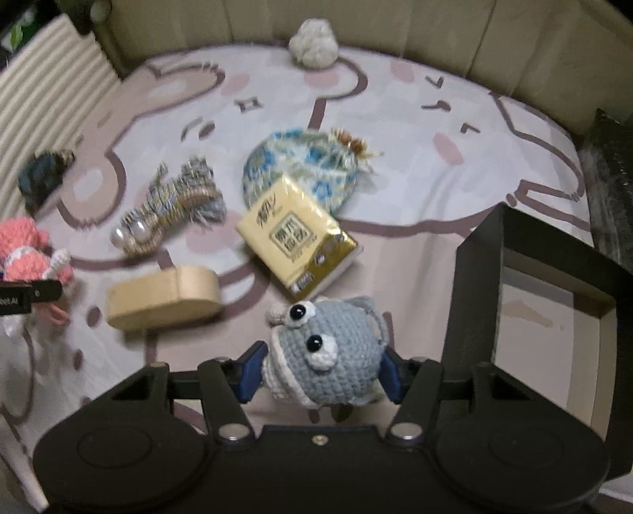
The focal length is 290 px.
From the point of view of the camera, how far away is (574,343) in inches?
7.69

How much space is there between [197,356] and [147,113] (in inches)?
11.96

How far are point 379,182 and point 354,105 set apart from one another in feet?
0.346

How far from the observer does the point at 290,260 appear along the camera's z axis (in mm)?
184

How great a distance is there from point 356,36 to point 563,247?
350 millimetres

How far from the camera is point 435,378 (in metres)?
0.080

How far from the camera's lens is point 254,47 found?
312 mm

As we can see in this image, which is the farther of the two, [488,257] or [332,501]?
[488,257]

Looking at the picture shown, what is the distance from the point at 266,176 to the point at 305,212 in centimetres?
5.9

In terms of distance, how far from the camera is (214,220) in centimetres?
22.4

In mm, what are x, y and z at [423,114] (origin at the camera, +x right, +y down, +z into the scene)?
(106, -179, 267)

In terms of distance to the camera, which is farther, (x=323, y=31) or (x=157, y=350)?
(x=323, y=31)

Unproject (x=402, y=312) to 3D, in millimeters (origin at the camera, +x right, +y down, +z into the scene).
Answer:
(54, 21, 201)

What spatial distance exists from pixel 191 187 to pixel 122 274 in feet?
0.313

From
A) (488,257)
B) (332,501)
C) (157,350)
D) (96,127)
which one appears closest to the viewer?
(332,501)

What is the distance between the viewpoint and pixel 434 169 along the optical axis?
24.3 centimetres

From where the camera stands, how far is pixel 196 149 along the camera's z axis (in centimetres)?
25.1

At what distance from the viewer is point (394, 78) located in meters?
0.285

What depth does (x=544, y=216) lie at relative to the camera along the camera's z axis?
0.768 ft

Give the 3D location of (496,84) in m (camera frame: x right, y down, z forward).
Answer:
(0.240, -0.275, 0.292)

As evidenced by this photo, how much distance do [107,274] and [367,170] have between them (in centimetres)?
24.6

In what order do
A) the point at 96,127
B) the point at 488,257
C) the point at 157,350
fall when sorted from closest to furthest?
1. the point at 488,257
2. the point at 157,350
3. the point at 96,127
